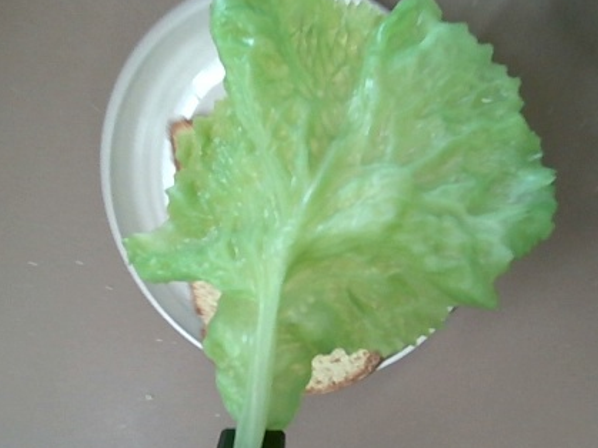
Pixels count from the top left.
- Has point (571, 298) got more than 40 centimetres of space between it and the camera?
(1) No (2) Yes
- (1)
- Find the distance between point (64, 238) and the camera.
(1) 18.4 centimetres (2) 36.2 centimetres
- (2)
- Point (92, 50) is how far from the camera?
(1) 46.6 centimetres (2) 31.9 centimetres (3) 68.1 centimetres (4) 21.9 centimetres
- (2)
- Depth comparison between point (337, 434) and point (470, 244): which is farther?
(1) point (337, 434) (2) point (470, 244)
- (1)
